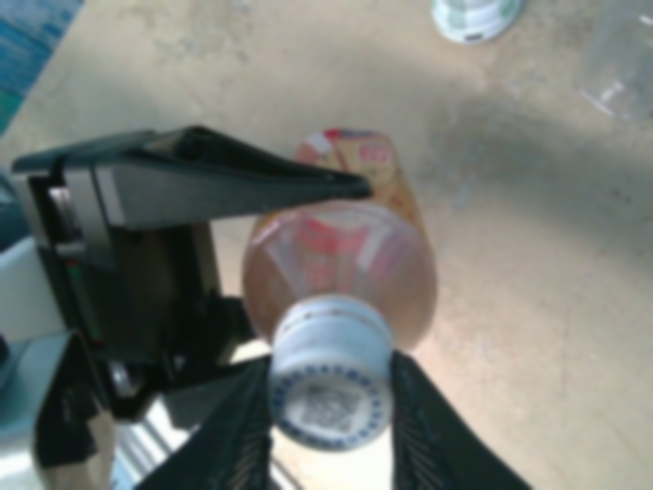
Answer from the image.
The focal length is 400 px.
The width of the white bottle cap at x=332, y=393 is 1.0 inches.
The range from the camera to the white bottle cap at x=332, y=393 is 3.3 inches.
